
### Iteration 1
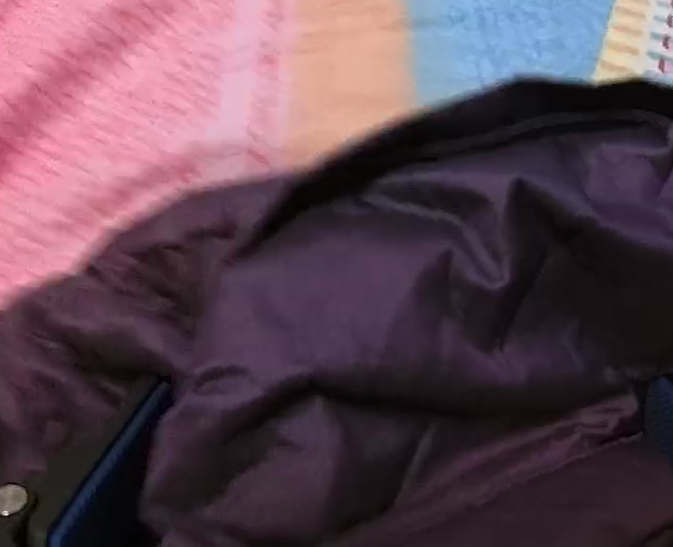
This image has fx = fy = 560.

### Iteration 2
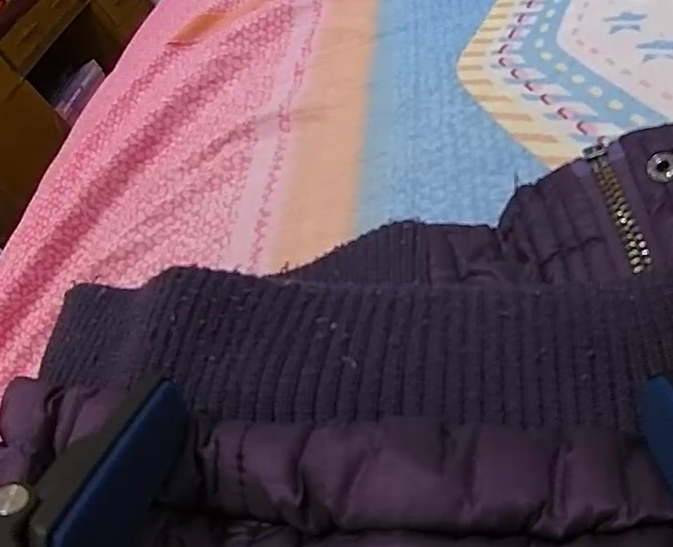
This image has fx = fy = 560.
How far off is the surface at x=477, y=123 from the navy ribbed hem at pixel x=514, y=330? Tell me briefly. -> About 4.6 in apart.
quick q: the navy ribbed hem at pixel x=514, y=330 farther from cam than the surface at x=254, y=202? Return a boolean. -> False
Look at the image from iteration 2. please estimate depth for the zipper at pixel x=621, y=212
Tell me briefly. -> Somewhere near 5.4 in.
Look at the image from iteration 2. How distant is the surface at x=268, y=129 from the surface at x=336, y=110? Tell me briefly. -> ~1.6 in
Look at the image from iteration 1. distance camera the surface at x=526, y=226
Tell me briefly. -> Its depth is about 3.9 in.
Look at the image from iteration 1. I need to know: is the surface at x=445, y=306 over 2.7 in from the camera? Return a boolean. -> True
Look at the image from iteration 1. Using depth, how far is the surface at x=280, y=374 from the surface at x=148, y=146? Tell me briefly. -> approx 4.1 in
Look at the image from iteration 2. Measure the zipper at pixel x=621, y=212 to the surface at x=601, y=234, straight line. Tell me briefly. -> The distance is about 0.3 in.
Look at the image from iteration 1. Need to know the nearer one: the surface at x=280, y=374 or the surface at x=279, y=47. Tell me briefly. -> The surface at x=280, y=374 is nearer the lens.
